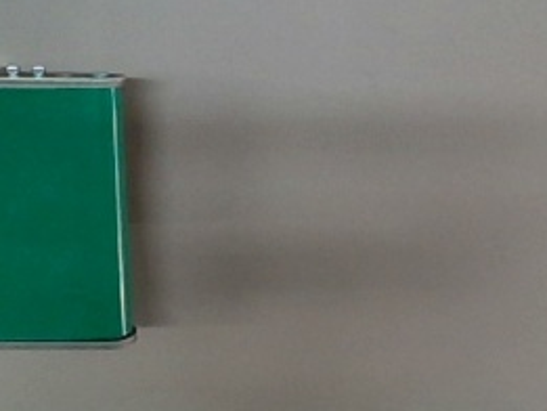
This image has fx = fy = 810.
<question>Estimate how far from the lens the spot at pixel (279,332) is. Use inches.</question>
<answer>Approximately 22.0in.</answer>
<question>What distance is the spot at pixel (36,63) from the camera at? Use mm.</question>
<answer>Approximately 510mm.</answer>
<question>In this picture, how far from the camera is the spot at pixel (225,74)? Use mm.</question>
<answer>Approximately 510mm.</answer>
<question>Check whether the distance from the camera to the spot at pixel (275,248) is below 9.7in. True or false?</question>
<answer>False.</answer>
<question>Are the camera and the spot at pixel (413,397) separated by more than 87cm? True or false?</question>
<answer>False.</answer>
